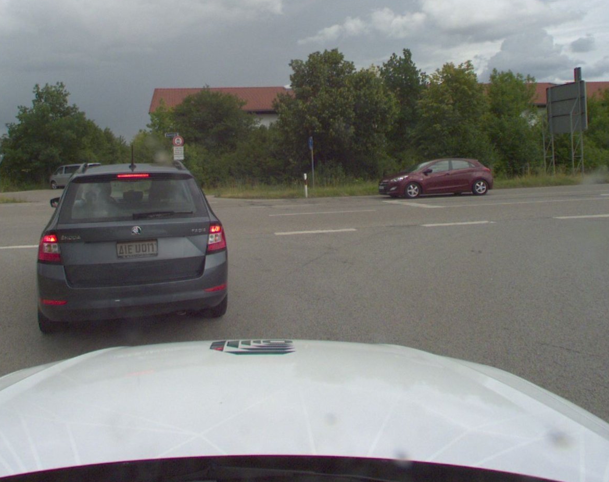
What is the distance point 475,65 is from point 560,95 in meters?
6.72

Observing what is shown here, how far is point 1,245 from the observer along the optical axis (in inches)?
358

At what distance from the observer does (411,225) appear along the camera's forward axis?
1052 cm

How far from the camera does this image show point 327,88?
29753mm

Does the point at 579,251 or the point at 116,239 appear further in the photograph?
the point at 579,251

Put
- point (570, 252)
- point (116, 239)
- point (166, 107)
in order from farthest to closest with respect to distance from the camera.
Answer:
point (166, 107) > point (570, 252) > point (116, 239)

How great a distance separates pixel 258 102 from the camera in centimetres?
4822

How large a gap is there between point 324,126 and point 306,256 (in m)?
22.8

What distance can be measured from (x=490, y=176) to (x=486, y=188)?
19.0 inches

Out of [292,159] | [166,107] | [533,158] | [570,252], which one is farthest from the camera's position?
[166,107]

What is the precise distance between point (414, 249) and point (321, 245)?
4.84 ft

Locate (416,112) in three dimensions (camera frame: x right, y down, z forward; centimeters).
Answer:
(825, -945, 3780)

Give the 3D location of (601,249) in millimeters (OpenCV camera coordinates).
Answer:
(4187, 57, 7901)

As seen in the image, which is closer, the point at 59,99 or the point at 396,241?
the point at 396,241

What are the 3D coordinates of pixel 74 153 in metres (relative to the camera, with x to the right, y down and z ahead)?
(-21.73, -7.93, 44.83)

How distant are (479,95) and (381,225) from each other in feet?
80.9

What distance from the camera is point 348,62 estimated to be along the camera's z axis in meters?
30.8

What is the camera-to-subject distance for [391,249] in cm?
814

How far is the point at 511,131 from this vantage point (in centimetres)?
3166

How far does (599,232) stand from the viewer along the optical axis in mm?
9375

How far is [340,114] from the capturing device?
2846cm

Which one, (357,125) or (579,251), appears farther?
(357,125)

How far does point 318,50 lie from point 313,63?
1295 mm
